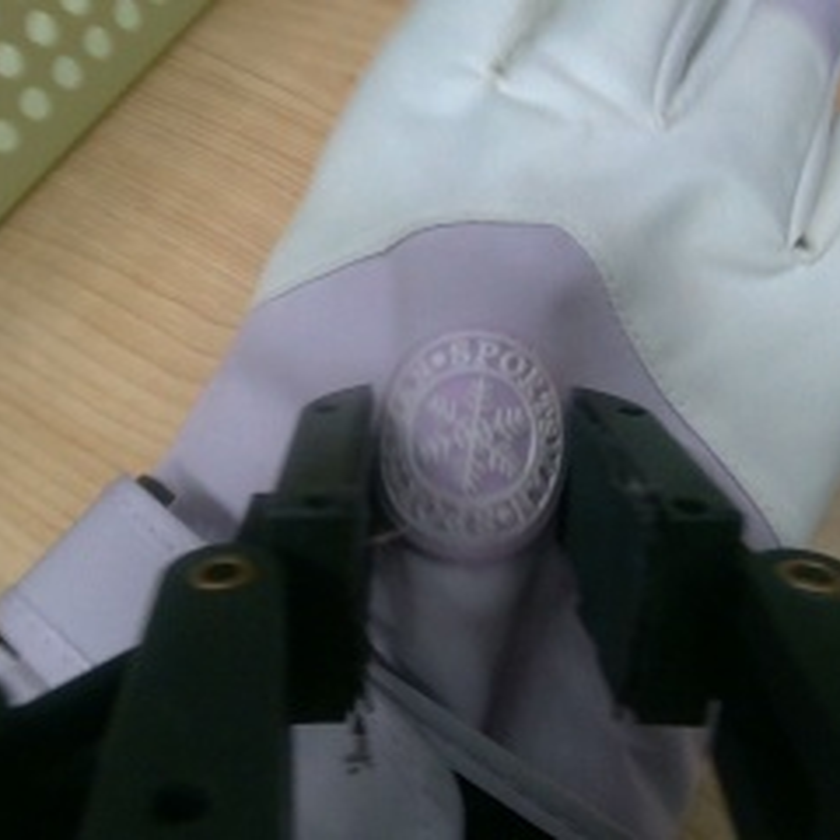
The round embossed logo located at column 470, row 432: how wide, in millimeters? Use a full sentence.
The estimated width of the round embossed logo located at column 470, row 432 is 22 mm.
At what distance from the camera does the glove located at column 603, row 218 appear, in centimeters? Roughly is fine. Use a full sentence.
The glove located at column 603, row 218 is at a depth of 11 cm.
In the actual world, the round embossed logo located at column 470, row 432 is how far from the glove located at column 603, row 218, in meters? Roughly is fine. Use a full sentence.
The direct distance between the round embossed logo located at column 470, row 432 and the glove located at column 603, row 218 works out to 0.04 m.
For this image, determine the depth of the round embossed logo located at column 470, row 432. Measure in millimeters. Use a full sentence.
The camera sees the round embossed logo located at column 470, row 432 at a depth of 92 mm.
